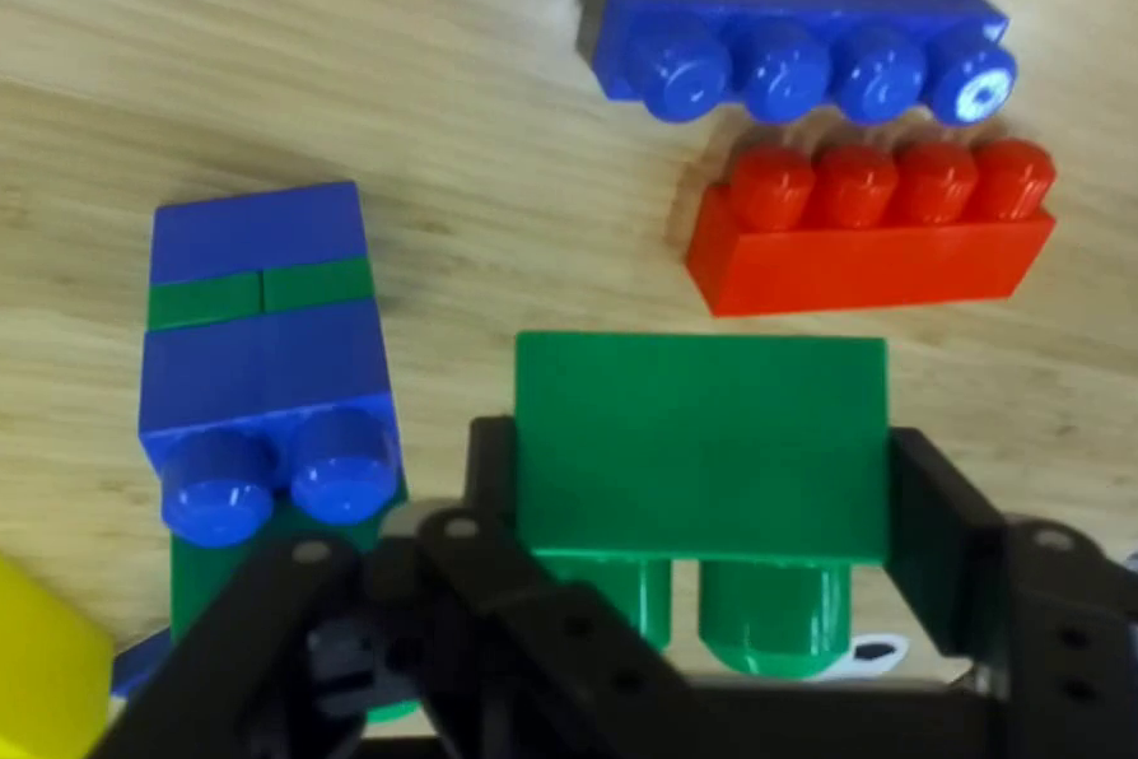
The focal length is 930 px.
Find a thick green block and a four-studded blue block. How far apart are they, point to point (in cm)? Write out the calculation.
Thick green block: at (703, 439), depth ~ 15.2 cm
Four-studded blue block: at (775, 47), depth ~ 26.6 cm
Difference across the image ~ 11.0 cm
Depth difference = 26.6 - 15.2 = 11.4 cm
Total distance = sqrt(difference across the image**2 + depth difference**2) = sqrt(11.0**2 + 11.4**2) = 15.8 cm
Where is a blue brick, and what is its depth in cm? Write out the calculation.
Position in the image: (256, 232)
Opposite edges: (152, 247), (360, 218)
Size in the image = sqrt((360 - 152)**2 + (247 - 218)**2) = 210 px
Actual size ~ 6.2 cm
Depth = focal length * actual size / size in the image = 930 * 6.2 / 210 = 27.5 cm
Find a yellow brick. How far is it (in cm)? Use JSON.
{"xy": [1, 678], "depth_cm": 36.5}
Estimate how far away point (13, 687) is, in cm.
36.9
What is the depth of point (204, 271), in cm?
26.9
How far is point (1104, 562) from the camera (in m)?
0.12
